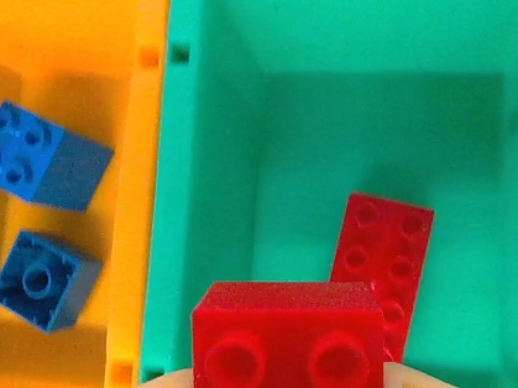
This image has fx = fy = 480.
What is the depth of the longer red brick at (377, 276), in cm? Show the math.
True size: about 3.1 cm
Endpoints: (333, 266), (419, 286)
Size in pixels = sqrt((419 - 333)^2 + (286 - 266)^2) = 88 px
Depth = focal length * true size / size in pixels = 480 * 3.1 / 88 = 16.9 cm
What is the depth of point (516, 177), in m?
0.172
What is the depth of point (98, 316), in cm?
21.3
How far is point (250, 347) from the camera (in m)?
0.075
